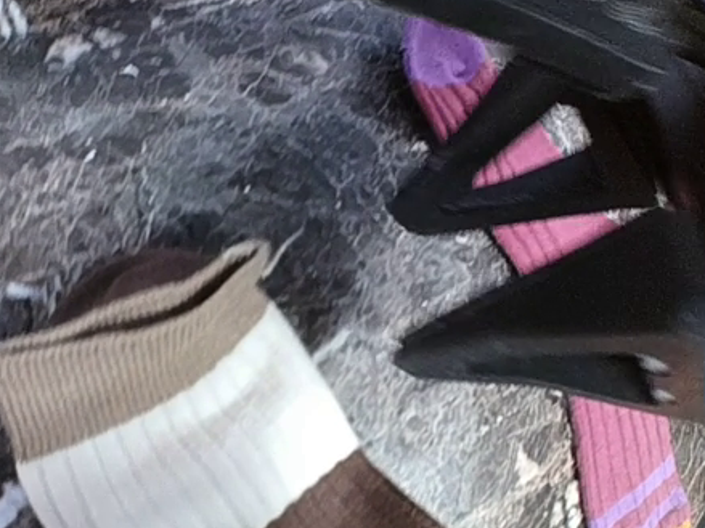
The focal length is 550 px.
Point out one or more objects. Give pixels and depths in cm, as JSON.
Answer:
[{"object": "cream sock", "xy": [196, 461], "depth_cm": 12.2}]

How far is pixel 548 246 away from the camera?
0.234 metres

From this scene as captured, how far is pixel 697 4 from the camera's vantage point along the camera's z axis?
7.6 centimetres

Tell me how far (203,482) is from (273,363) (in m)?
0.036

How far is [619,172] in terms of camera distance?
136 millimetres

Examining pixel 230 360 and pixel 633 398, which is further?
pixel 230 360

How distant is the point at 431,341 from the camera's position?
0.119 m

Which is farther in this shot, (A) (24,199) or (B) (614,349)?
(A) (24,199)

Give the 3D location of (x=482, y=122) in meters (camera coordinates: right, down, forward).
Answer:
(0.032, -0.034, 0.128)

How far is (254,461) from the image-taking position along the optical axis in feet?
0.420

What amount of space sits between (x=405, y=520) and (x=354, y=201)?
108 mm

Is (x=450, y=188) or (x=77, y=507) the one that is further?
(x=450, y=188)

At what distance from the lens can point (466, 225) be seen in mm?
157

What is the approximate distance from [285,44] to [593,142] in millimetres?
122

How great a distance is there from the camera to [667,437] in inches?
9.90

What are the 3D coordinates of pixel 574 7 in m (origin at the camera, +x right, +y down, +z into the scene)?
(0.029, -0.033, 0.062)

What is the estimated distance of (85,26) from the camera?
160mm
